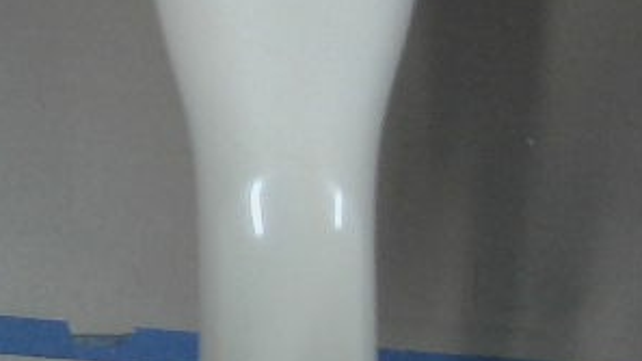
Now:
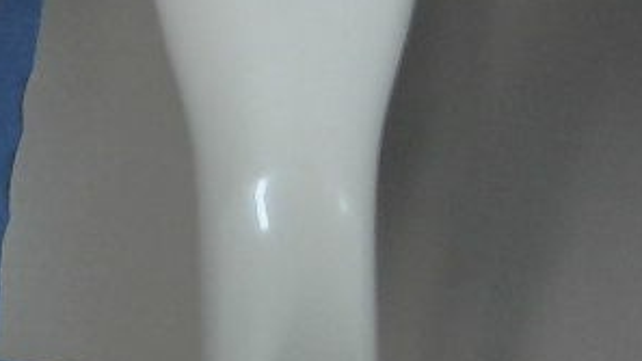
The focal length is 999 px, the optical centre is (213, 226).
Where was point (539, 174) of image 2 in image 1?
hidden
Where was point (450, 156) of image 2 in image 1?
hidden
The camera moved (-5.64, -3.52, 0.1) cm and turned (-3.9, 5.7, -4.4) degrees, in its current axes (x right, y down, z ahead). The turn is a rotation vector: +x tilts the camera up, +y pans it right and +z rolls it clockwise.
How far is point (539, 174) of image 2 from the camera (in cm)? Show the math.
Match in image 1: hidden, so can't triangulate
Depth by eye ≈ 22.5 cm
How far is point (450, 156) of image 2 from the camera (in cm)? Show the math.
Match in image 1: hidden, so can't triangulate
Depth by eye ≈ 22.2 cm
